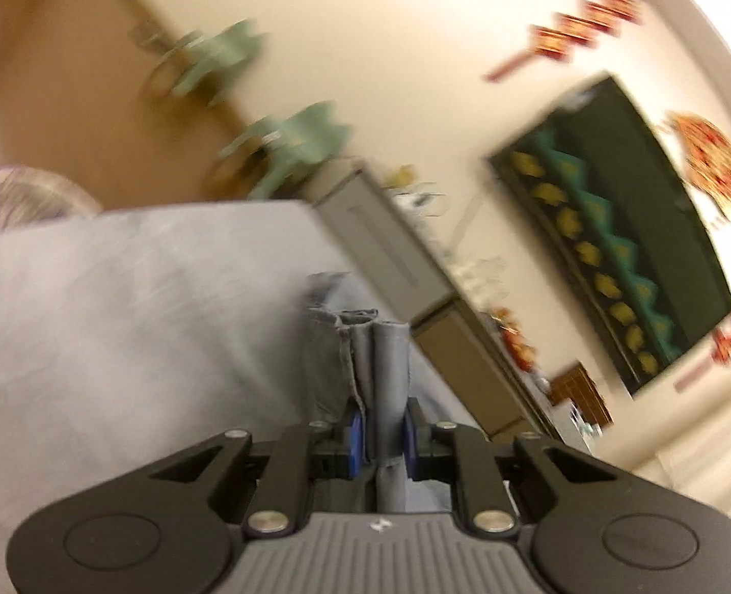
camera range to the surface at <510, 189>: 153 centimetres
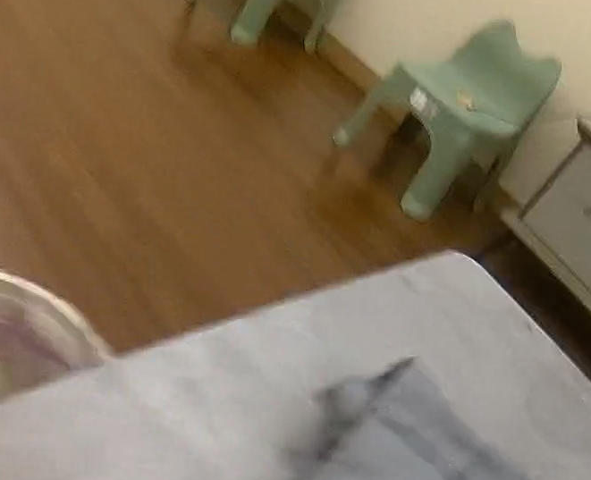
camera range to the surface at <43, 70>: 134 centimetres
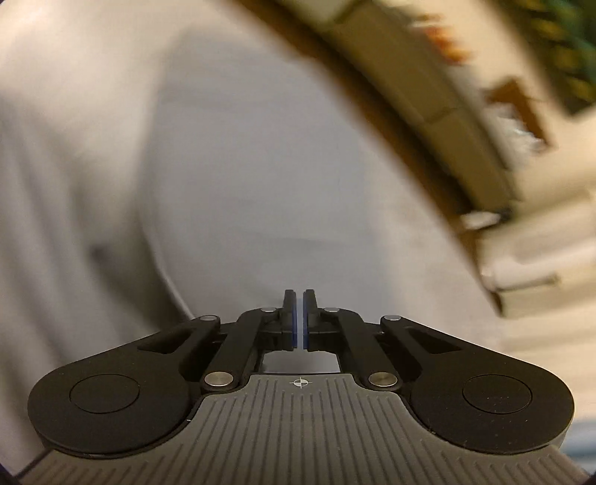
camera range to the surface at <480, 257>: 148 centimetres
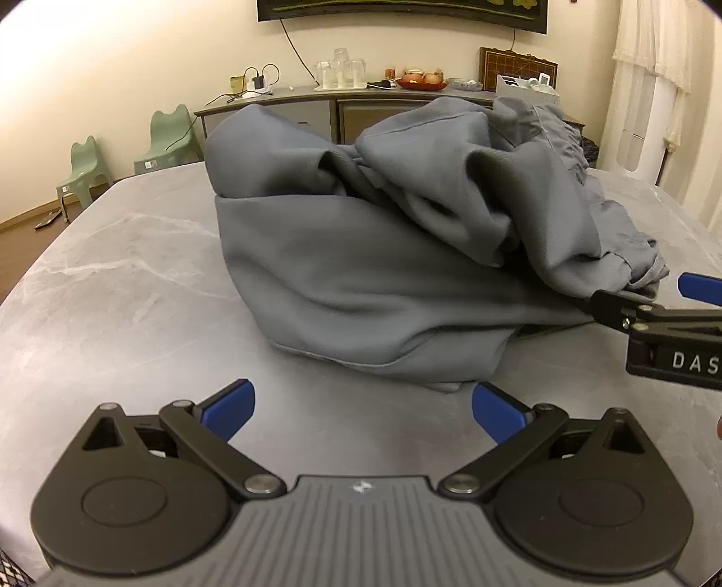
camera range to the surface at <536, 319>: 19 centimetres
